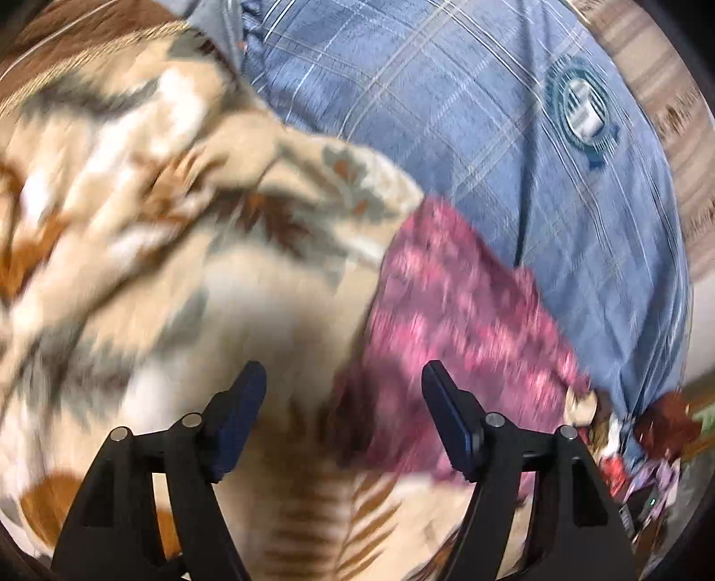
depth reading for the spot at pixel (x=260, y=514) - 11.2cm
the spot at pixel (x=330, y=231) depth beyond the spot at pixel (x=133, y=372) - 11.6cm
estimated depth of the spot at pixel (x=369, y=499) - 14.6cm
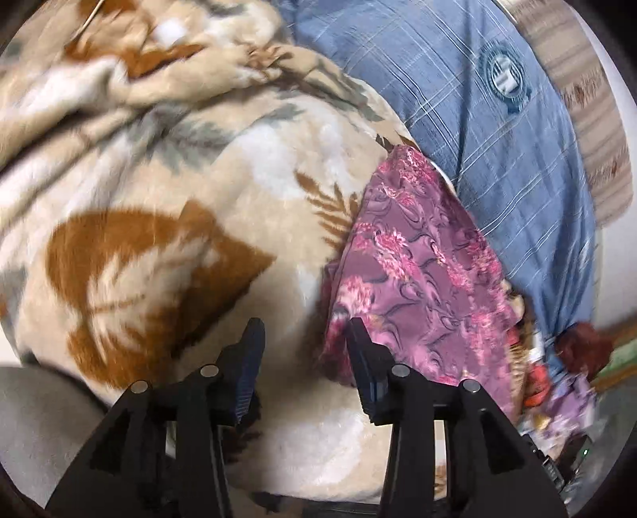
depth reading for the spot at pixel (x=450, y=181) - 40.1cm
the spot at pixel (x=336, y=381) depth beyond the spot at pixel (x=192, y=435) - 10.3cm
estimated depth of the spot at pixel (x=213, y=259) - 12.5cm
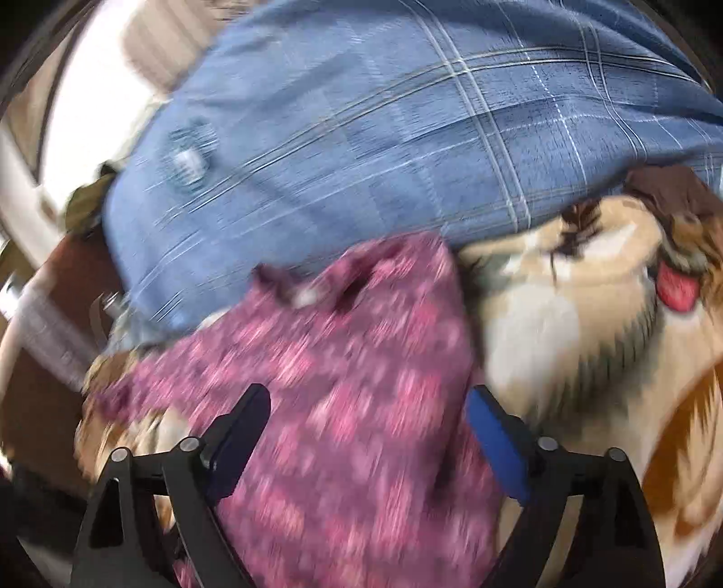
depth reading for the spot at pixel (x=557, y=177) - 16.8cm
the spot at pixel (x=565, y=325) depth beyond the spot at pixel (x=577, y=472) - 11.9cm
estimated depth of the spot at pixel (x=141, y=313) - 47.7cm
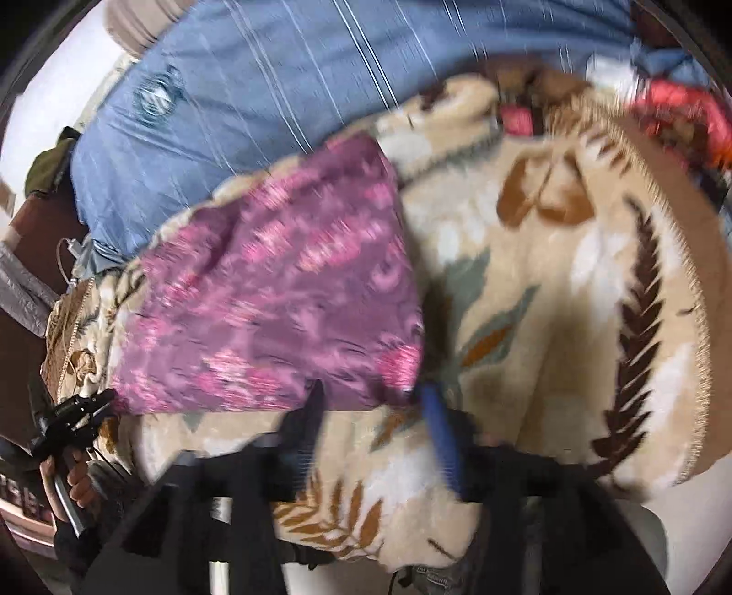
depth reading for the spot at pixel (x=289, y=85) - 32.2cm
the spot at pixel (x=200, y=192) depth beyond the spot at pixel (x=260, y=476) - 38.2cm
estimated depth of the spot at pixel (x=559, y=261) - 15.3cm
